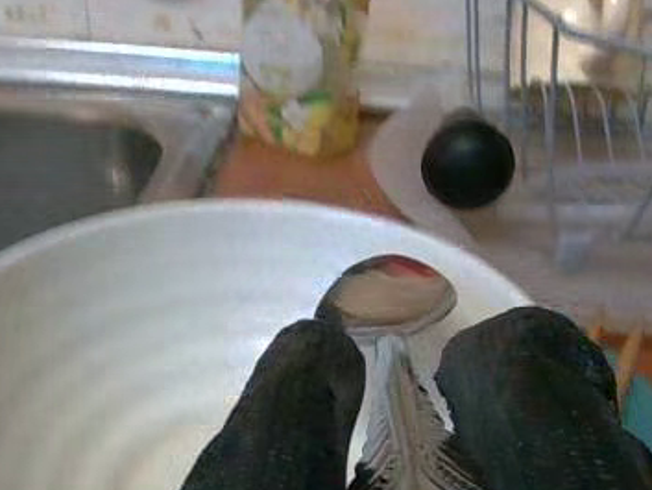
How much deeper does the point at (305, 272) sit in the image than the spoon @ (388, 304) in meters?
roughly 0.061 m
How do the point at (82, 49) and the point at (41, 455) compare, which is closer to the camera?
the point at (41, 455)
the depth at the point at (54, 387) in meters?
roughly 0.215 m
Depth estimate for the point at (30, 359), please. Measure in meters.
roughly 0.211 m
